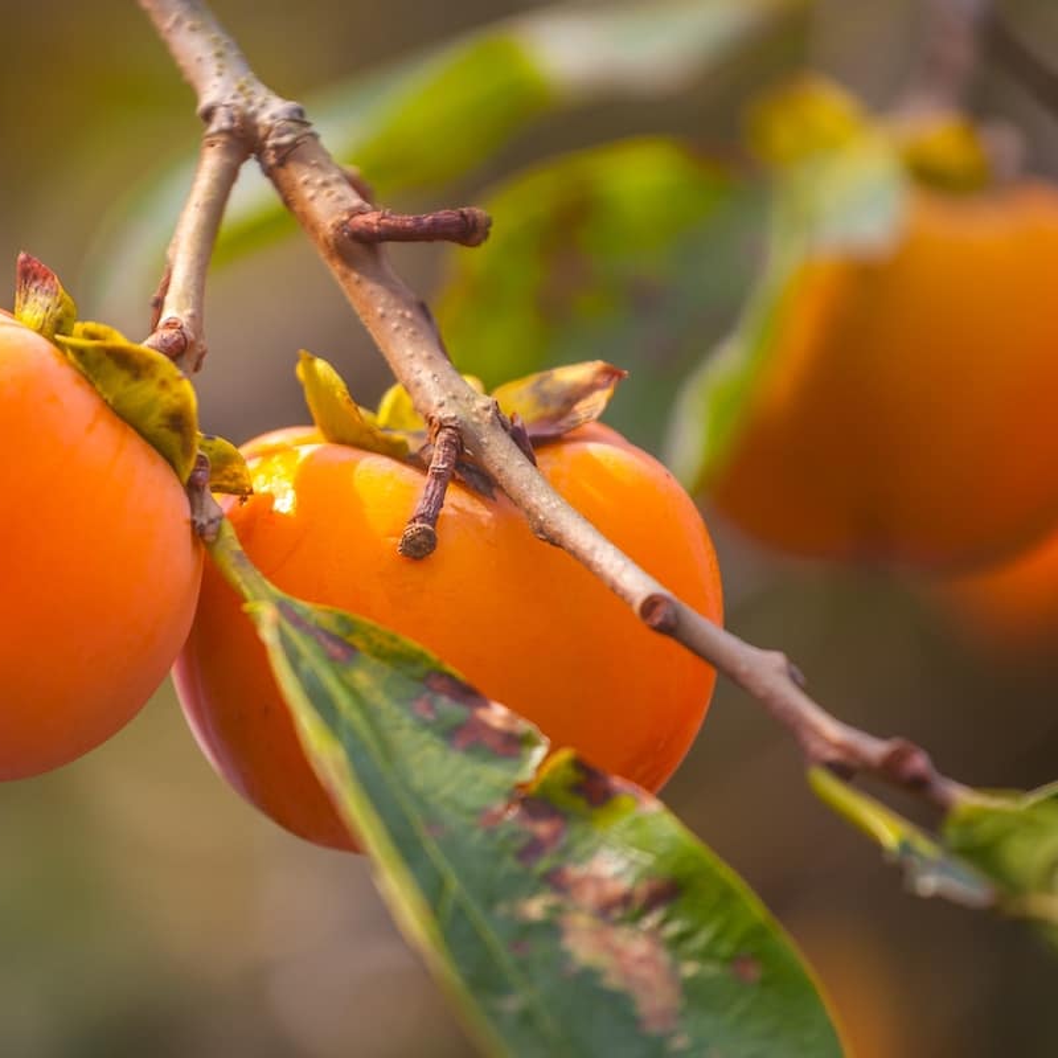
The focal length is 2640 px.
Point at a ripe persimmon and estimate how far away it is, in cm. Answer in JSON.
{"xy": [455, 611], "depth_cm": 31.9}
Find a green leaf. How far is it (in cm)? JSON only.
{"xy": [796, 241], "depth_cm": 48.3}
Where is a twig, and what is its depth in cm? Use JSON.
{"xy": [197, 241], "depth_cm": 34.3}
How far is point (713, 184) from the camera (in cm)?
55.2
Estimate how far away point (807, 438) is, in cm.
50.9
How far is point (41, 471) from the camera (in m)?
0.308
